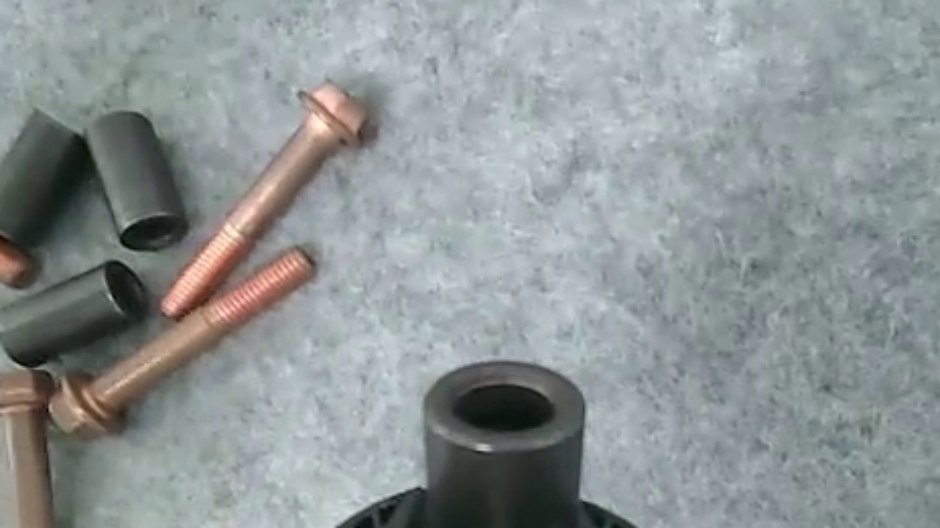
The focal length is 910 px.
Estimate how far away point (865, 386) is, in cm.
21.1
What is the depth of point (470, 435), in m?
0.107
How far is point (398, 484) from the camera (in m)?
0.228
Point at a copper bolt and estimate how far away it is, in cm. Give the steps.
Pixel: (333, 122)
Opposite edges: (213, 293), (345, 93)
Size in pixels = √((345 − 213)² + (293 − 93)²) = 240 px
Real size ≈ 6.4 cm
Distance = focal length × real size ÷ size in pixels = 910 × 6.4 ÷ 240 = 24.3 cm
